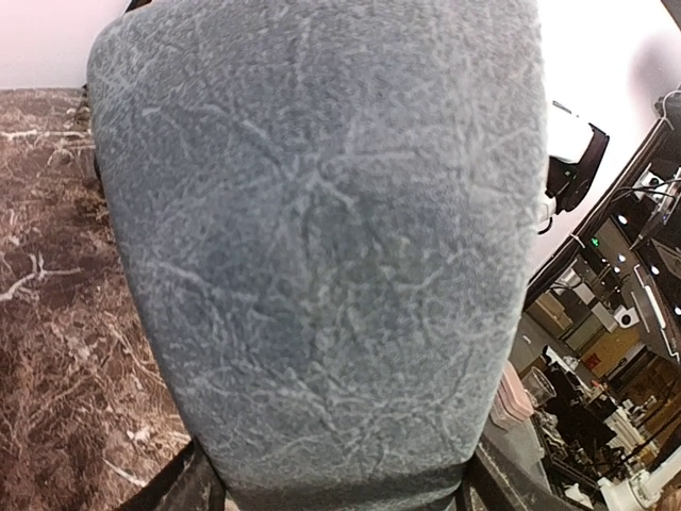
Query: For this image, determine the depth of the spot at (84, 32). Answer in meters.
Result: 0.506 metres
Query: For this image, determine the depth of the spot at (623, 355). Answer in meters.
Result: 3.074 metres
Query: For this image, determine the depth of the spot at (460, 473). Answer in meters.
Result: 0.074 metres
Query: For this image, determine the depth of the spot at (602, 40). Answer in meters.
Result: 0.485 metres
Query: For this image, determine the depth of the spot at (600, 68). Answer in meters.
Result: 0.508 metres
Query: For this image, determine the depth of the spot at (329, 490). Answer in meters.
Result: 0.074 metres
Query: Estimate the camera's range to the spot at (23, 257). Answer in meters.
Result: 0.252 metres
Query: Measure the spot at (460, 473) to the spot at (329, 490), straight line. Answer in meters.
Result: 0.032 metres
